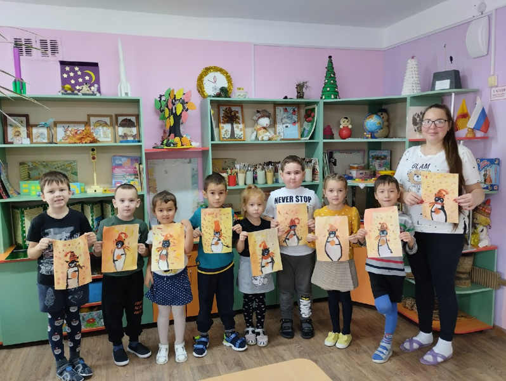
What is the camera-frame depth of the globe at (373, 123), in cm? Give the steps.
Edges: (363, 123), (383, 123)
Real span across the line of sight ≈ 17.3 cm
Apparent span = 383 − 363 = 20 px
Focal length ≈ 400 px
Distance from the camera = focal length × real span ÷ apparent span = 400 × 17.3 ÷ 20 = 346.0 cm
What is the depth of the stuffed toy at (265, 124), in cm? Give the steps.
Edges: (265, 109), (265, 140)
Real span across the line of sight ≈ 27.3 cm
Apparent span = 140 − 109 = 31 px
Distance from the camera = focal length × real span ÷ apparent span = 400 × 27.3 ÷ 31 = 352.3 cm
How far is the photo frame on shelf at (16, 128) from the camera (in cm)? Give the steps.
Edges: (13, 113), (13, 143)
Real span across the line of sight ≈ 22.3 cm
Apparent span = 143 − 113 = 30 px
Distance from the camera = focal length × real span ÷ apparent span = 400 × 22.3 ÷ 30 = 297.3 cm
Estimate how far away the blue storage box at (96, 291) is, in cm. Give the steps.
Edges: (95, 281), (95, 302)
Real span across the line of sight ≈ 15.6 cm
Apparent span = 302 − 281 = 21 px
Distance from the camera = focal length × real span ÷ apparent span = 400 × 15.6 ÷ 21 = 297.1 cm
